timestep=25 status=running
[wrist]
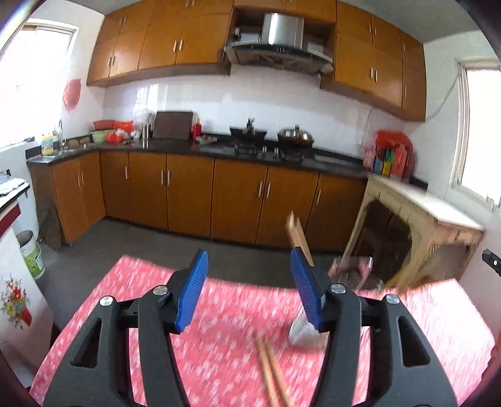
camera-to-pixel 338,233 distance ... 1478 millimetres
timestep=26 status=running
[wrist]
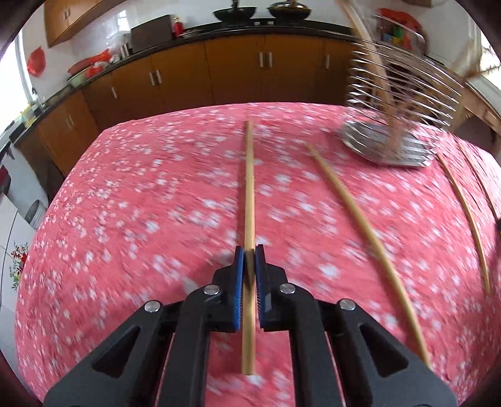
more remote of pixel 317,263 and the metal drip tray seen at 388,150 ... the metal drip tray seen at 388,150
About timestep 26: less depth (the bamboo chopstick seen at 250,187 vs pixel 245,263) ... pixel 245,263
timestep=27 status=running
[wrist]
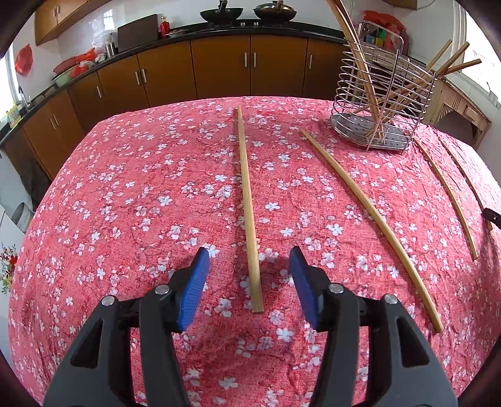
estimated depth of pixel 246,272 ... 119 millimetres
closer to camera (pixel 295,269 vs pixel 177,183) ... pixel 295,269
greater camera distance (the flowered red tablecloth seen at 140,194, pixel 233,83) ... pixel 233,83
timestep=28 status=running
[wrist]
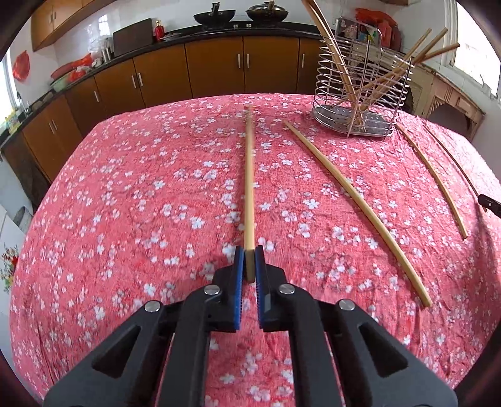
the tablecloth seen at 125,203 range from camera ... 160 millimetres
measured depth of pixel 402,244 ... 127 millimetres
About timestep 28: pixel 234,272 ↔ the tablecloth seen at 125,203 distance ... 134 millimetres
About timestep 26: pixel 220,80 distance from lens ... 1076 millimetres
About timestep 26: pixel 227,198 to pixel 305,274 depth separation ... 45 millimetres
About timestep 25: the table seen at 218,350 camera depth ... 257 millimetres
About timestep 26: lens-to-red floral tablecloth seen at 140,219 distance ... 153 millimetres
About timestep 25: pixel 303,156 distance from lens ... 1534 millimetres
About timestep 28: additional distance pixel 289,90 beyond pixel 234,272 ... 1113 millimetres
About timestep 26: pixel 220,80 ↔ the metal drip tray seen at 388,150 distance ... 1231 millimetres
